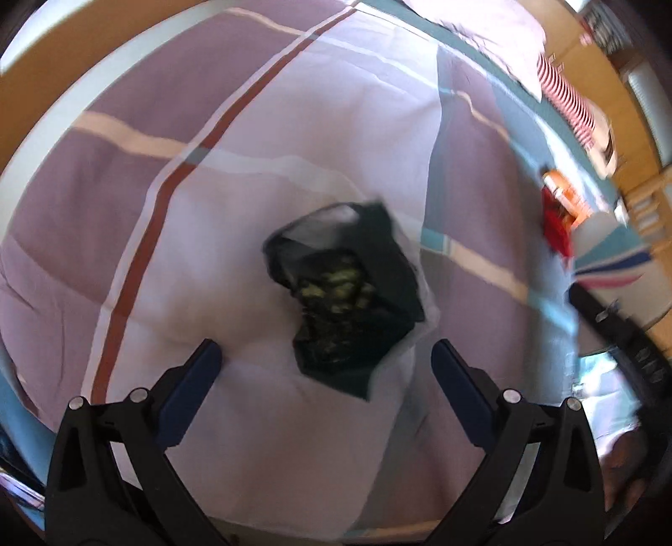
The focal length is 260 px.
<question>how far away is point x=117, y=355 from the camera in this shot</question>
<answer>That's 9 cm.</answer>
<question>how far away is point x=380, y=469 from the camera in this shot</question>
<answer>That's 11 cm.</answer>
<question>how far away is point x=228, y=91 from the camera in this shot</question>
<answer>That's 14 cm.</answer>
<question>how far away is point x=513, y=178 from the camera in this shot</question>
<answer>That's 21 cm.</answer>
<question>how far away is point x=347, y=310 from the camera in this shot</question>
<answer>That's 9 cm.</answer>
